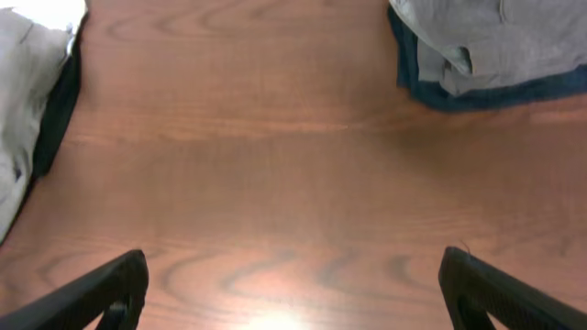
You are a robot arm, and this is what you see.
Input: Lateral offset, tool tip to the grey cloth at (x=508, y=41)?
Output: Around 0.264m to the right.
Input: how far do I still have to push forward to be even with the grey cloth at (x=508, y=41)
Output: About 0.319m along the axis.
